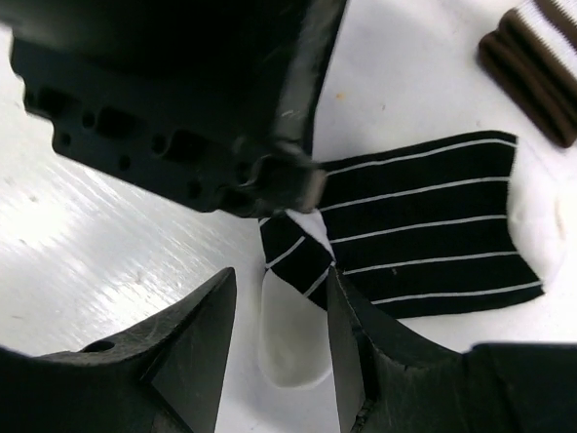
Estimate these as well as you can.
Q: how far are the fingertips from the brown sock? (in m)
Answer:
0.165 m
